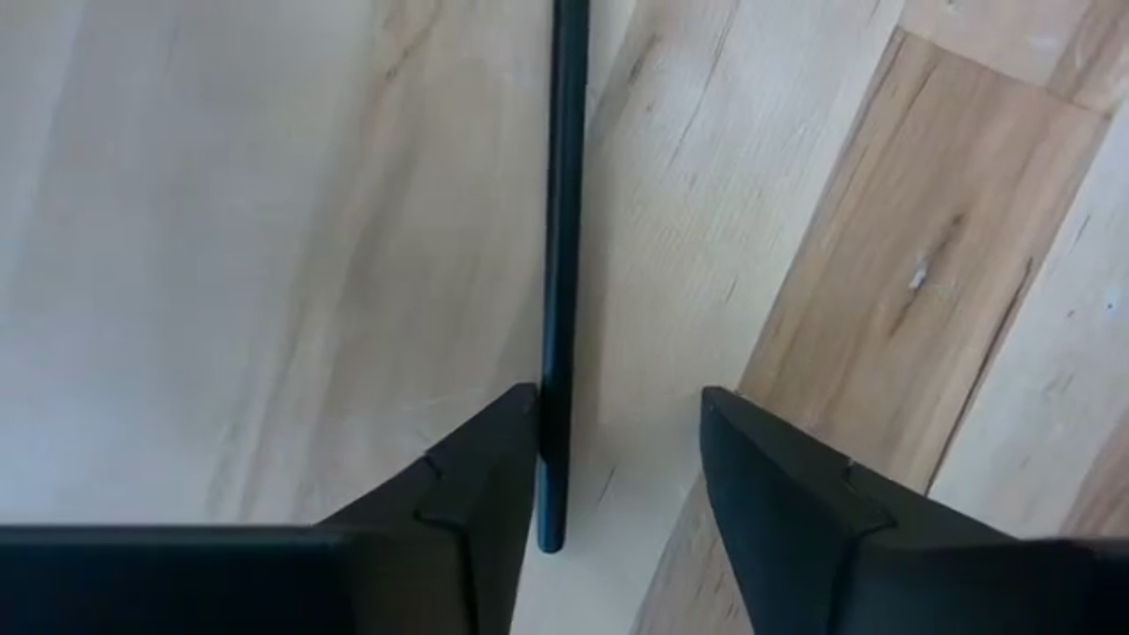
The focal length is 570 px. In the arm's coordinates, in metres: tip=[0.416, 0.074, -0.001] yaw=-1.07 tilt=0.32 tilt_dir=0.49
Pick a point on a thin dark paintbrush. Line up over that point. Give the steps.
Thin dark paintbrush: pixel (561, 265)
Going straight down, the gripper lands at: (621, 422)
Gap right in the image ≈ -0.011 m
Gap up in the image ≈ 0.029 m
Image right, in the arm's axes = (cos(yaw), sin(yaw)) = (cos(-1.07), sin(-1.07)) = (0.480, -0.877)
Image up, in the arm's axes = (-sin(yaw), cos(yaw)) = (0.877, 0.480)
Move = gap right * image right + gap up * image up = -0.011 * (0.480, -0.877) + 0.029 * (0.877, 0.480) = (0.020, 0.024) m
Target = tip + move = (0.416, 0.074) + (0.020, 0.024) = (0.436, 0.098) m
Distance to move = sqrt(0.020^2 + 0.024^2) = 0.031 m
Already lined up (within 0.02 m)? 0.031 >= 0.02, so no
